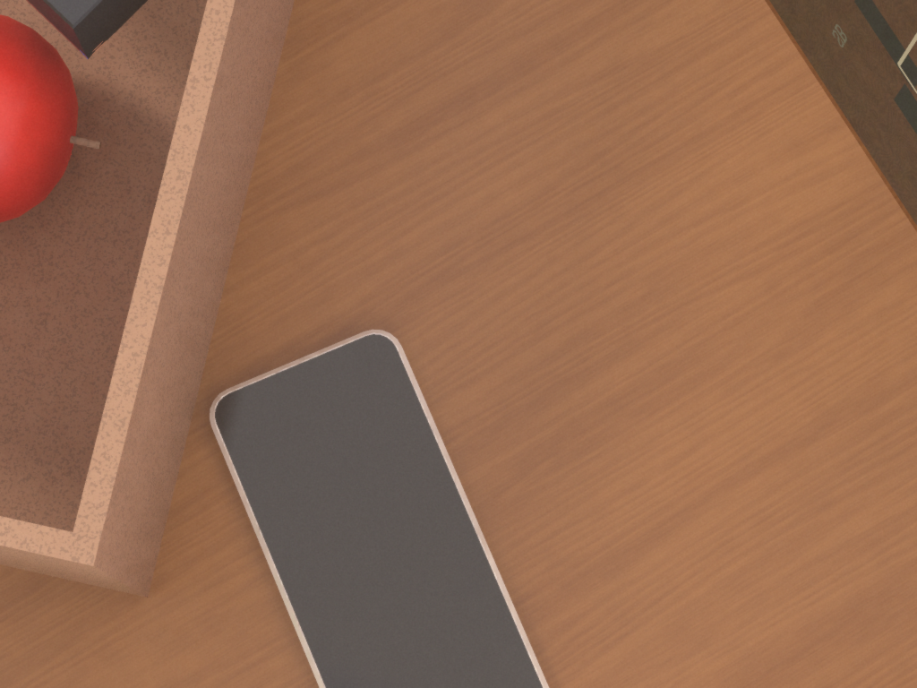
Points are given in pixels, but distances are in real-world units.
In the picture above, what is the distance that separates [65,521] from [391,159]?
0.557 ft

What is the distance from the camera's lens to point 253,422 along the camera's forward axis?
77.4cm

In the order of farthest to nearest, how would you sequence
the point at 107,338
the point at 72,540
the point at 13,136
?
1. the point at 107,338
2. the point at 13,136
3. the point at 72,540

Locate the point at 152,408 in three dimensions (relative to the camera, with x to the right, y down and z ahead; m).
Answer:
(-0.094, 0.020, 0.697)

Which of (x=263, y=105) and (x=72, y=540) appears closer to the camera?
(x=72, y=540)

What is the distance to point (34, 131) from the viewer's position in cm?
73.8

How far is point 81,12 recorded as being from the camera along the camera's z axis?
27.45 inches

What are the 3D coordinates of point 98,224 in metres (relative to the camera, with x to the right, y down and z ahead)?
(-0.126, -0.042, 0.792)

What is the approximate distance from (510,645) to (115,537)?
15.2 centimetres

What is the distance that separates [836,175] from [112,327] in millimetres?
260

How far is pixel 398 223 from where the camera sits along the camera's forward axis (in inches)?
31.34

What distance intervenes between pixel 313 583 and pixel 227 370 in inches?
3.20

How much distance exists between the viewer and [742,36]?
0.809m

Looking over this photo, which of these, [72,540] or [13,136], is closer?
[72,540]

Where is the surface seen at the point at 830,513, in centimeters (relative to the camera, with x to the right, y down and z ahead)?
(12.8, 5.8, 77.8)

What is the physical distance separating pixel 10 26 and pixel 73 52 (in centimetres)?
5.8

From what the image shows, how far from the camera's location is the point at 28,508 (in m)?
0.774

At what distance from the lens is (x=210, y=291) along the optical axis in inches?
30.06

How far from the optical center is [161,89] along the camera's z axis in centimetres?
80.2

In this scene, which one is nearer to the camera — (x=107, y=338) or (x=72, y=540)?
(x=72, y=540)

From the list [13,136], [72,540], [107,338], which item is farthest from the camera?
[107,338]

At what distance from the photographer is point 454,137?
80.2 cm

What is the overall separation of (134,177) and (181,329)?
0.097 meters
